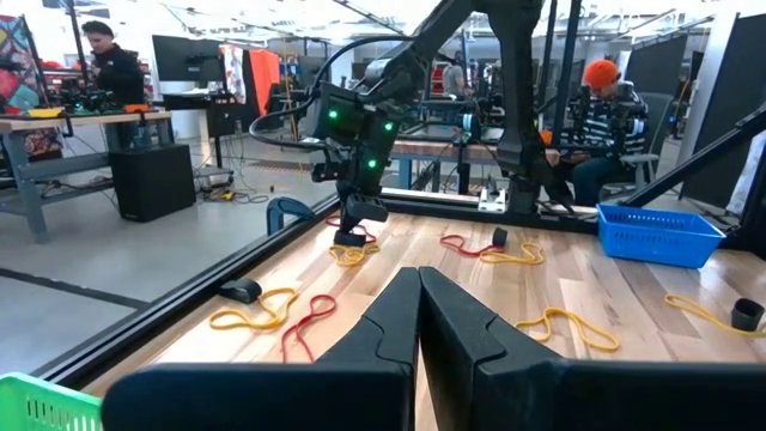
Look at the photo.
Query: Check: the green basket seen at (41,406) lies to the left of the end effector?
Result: yes
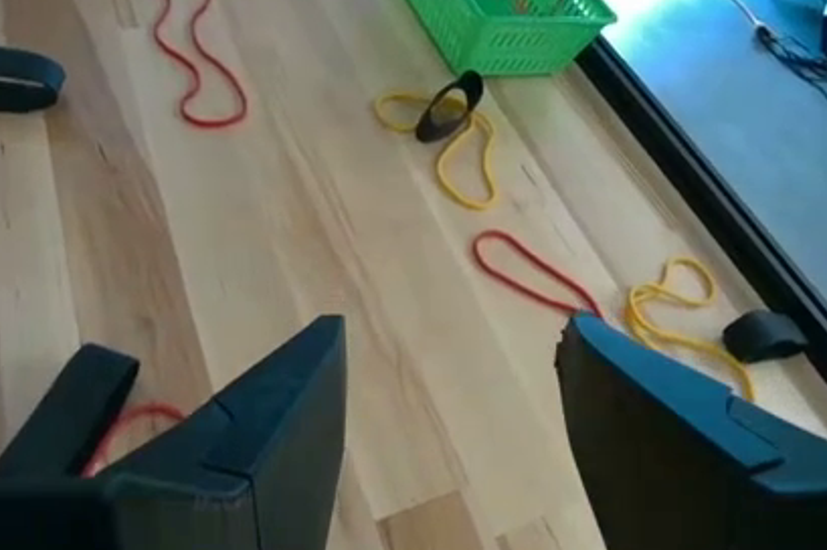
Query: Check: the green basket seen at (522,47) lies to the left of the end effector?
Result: no
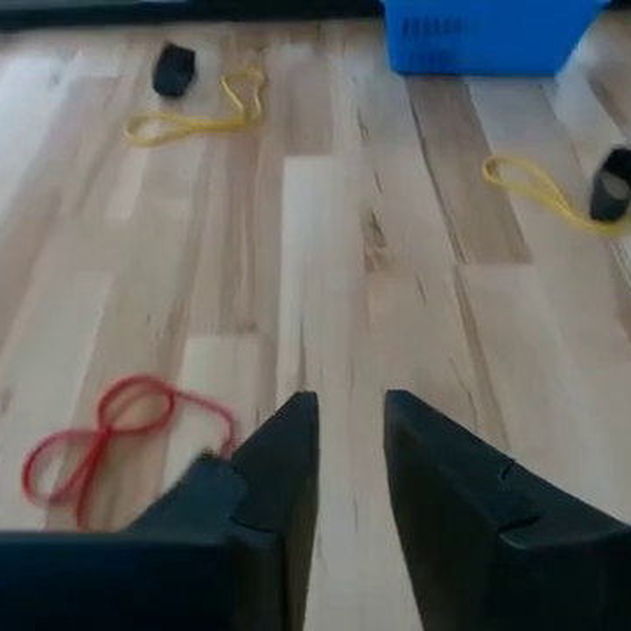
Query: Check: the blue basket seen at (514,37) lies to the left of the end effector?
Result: no
